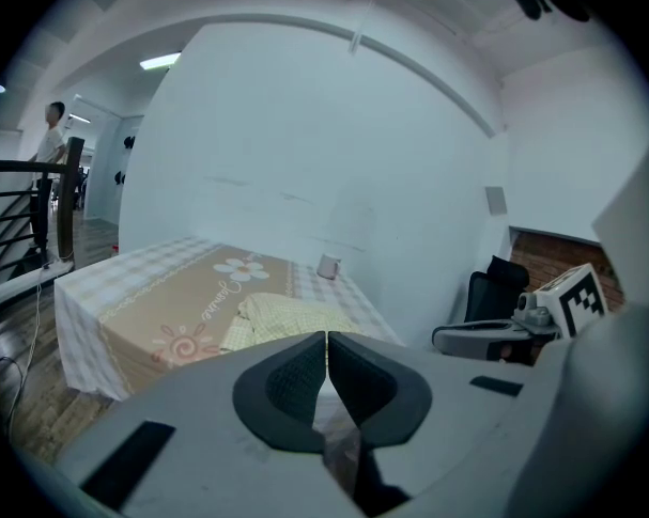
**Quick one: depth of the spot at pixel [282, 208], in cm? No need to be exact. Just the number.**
68

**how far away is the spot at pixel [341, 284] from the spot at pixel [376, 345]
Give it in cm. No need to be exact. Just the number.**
56

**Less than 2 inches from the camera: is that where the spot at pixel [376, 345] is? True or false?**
False

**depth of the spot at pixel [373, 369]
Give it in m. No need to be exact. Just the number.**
0.07

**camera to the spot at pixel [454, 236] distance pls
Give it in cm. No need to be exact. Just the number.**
89

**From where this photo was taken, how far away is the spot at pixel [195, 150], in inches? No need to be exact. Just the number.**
21

